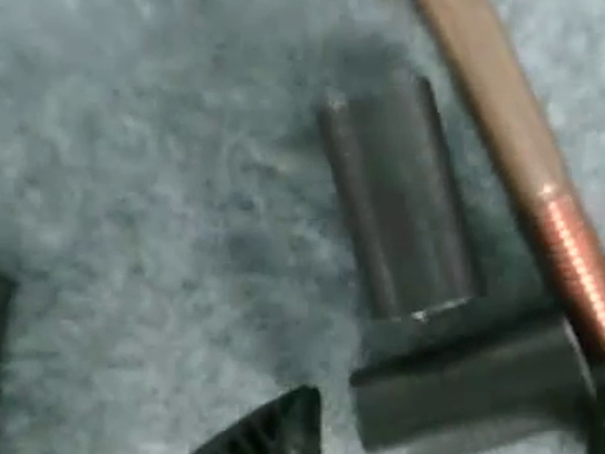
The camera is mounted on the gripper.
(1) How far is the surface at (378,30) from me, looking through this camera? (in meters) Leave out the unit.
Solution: 0.118
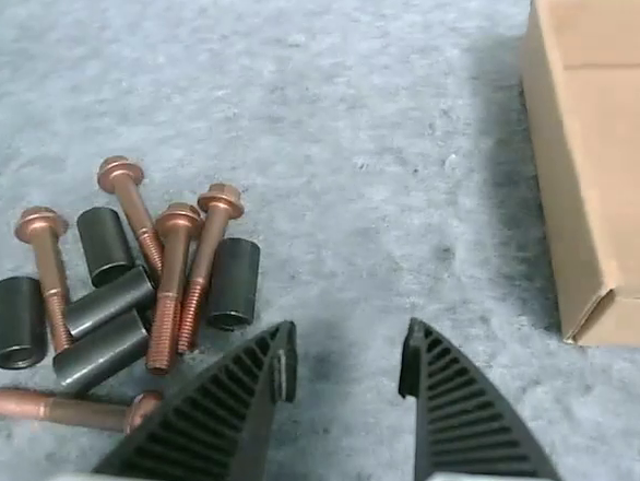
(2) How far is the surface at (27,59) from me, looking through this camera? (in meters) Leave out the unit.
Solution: 0.312
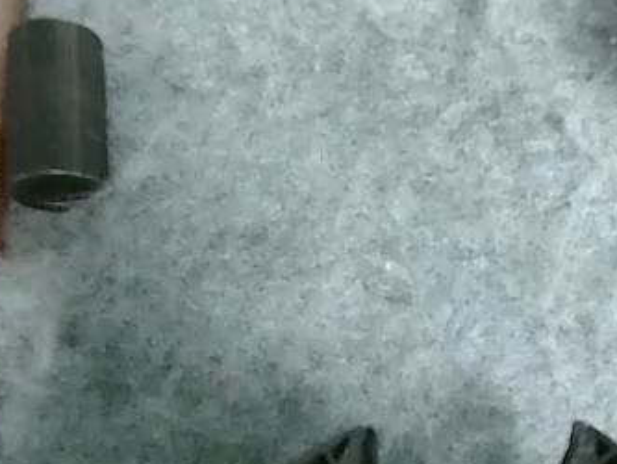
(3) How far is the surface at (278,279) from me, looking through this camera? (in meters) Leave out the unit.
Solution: 0.160
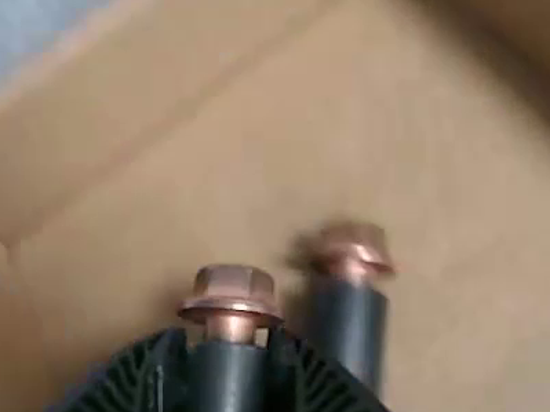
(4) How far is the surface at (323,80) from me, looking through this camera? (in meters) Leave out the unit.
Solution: 0.177
